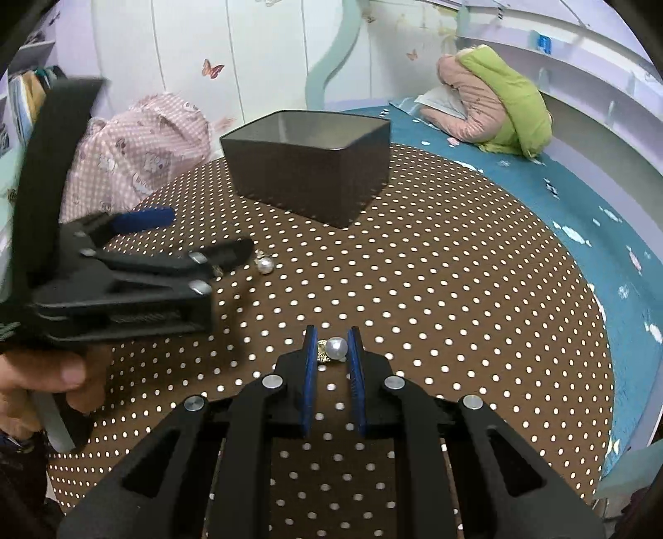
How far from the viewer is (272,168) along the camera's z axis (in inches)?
7.98

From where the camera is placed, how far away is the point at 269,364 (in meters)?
0.14

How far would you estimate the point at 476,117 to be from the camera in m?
0.88

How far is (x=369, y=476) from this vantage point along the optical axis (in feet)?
0.30

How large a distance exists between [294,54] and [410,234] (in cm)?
144.2

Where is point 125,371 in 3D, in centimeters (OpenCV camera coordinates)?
(-14.9, 7.4, 12.9)

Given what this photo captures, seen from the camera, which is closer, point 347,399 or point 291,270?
point 347,399

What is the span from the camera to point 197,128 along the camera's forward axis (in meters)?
0.91

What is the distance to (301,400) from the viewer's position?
0.227 ft

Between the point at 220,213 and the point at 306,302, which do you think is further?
the point at 220,213

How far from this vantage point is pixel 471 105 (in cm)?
88.1

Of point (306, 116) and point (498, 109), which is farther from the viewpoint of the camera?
point (498, 109)

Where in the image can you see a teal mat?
(560, 199)

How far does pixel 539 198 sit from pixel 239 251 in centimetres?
104.3

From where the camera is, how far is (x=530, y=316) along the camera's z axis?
0.14m

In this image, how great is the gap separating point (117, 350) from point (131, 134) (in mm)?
810

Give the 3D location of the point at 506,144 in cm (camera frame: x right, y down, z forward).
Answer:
(85.0, -60.8, 91.2)

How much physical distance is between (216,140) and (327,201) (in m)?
1.42
